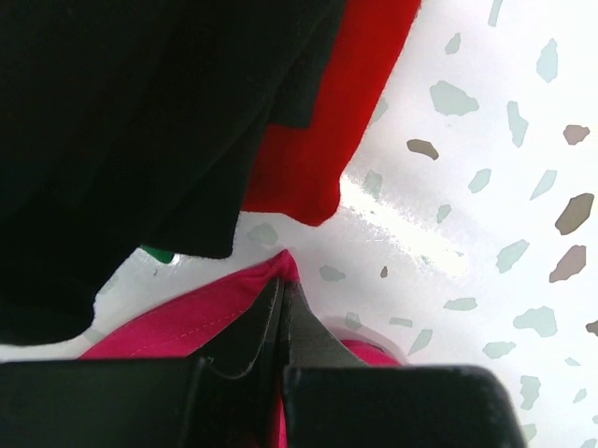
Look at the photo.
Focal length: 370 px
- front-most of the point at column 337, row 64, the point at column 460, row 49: The point at column 337, row 64
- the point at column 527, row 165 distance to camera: 15.1 cm
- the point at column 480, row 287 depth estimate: 16.1 cm
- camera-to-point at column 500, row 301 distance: 16.3 cm
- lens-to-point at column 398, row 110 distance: 14.4 cm
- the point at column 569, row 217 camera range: 15.7 cm
